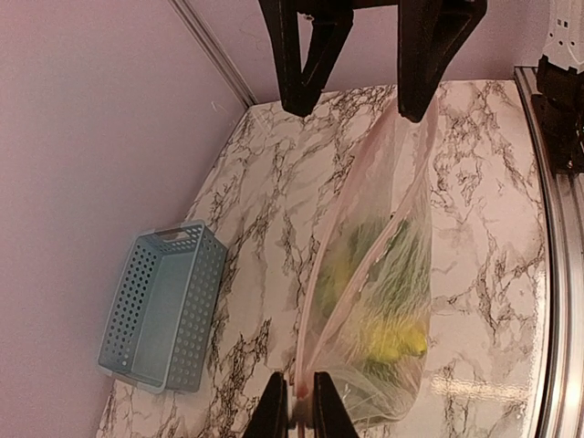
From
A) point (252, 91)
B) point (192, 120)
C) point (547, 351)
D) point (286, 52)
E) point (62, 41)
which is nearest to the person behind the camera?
point (286, 52)

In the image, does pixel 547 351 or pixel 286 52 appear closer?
pixel 286 52

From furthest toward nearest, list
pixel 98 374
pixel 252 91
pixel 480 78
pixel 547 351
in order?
pixel 252 91
pixel 480 78
pixel 98 374
pixel 547 351

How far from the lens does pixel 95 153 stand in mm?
506

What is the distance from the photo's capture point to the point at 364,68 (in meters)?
0.664

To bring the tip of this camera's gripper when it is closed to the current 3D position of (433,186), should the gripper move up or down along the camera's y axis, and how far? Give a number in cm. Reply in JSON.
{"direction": "up", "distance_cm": 11.4}

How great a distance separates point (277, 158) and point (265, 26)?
0.342 meters

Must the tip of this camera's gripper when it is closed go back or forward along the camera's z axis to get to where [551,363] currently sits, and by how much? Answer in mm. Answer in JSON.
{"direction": "forward", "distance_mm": 156}

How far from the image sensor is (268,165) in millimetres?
654

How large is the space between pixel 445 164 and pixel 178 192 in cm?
57.3

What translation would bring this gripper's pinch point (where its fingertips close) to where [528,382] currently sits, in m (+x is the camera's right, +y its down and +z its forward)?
(0.265, 0.128, 0.160)

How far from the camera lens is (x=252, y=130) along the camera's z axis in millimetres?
766

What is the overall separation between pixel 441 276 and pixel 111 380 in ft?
2.168

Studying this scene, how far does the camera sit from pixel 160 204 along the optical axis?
25.48 inches

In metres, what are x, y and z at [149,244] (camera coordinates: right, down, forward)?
(-0.318, 0.041, 0.607)

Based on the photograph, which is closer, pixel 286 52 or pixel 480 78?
pixel 286 52

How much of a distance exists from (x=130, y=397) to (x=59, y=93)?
59.9 centimetres

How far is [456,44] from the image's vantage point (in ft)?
0.333

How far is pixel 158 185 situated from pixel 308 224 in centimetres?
36.4

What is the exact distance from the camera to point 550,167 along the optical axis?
1.205 ft

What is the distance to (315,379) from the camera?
86mm

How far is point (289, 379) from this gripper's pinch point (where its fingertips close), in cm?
33.6

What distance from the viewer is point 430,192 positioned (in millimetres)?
449

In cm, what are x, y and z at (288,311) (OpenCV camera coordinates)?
(-1.3, 12.9, 44.7)

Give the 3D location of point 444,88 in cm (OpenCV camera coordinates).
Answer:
(31.3, -28.9, 56.1)

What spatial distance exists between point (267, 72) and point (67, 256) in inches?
26.07

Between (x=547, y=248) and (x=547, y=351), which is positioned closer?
(x=547, y=351)
